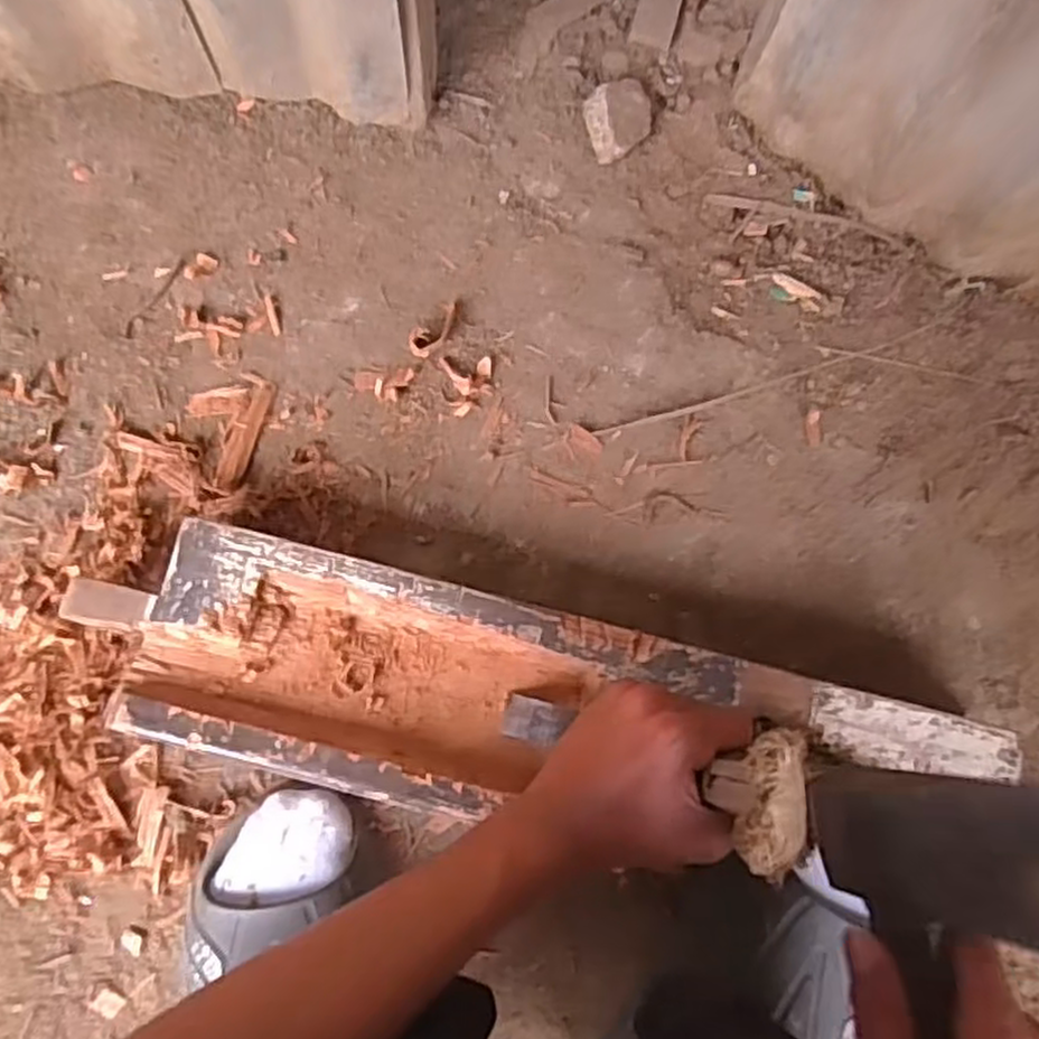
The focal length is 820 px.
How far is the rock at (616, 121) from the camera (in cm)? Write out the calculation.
Edges: (602, 83), (625, 155)
Real size ≈ 5.6 cm
Size in the image = sqrt((625 - 602)^2 + (155 - 83)^2) = 76 px
Depth = focal length * real size / size in the image = 820 * 5.6 / 76 = 60.4 cm
